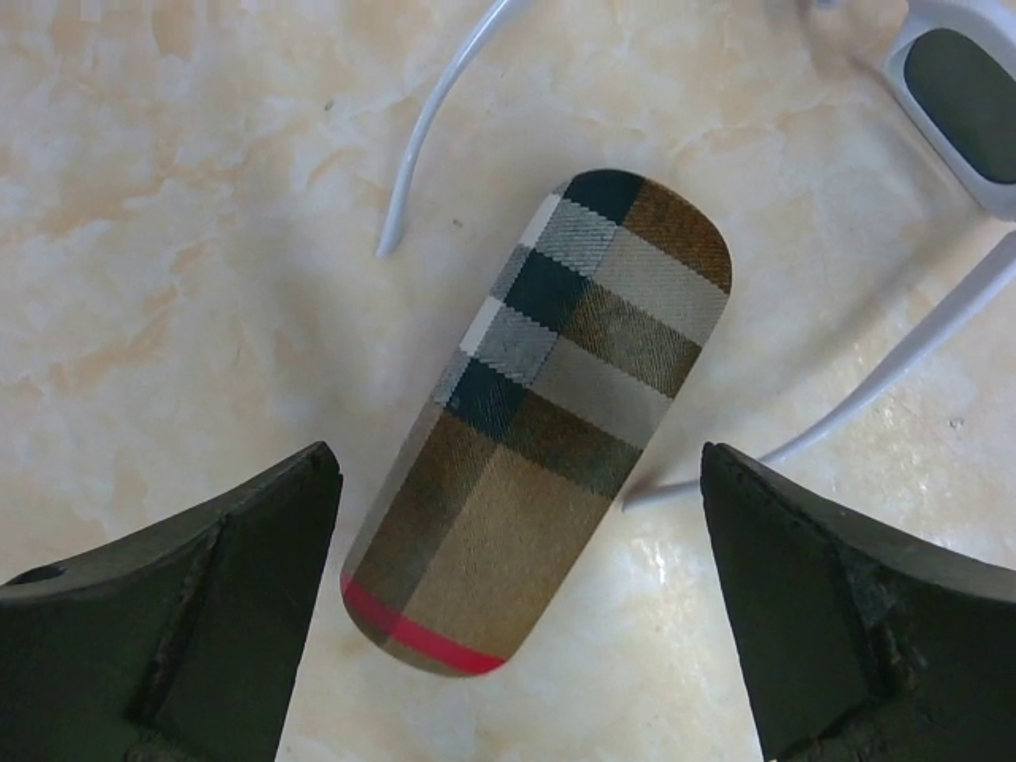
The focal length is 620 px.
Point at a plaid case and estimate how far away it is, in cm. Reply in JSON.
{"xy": [540, 431], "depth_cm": 16.5}
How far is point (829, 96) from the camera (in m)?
0.188
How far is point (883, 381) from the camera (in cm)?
16.5
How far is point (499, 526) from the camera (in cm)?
17.0
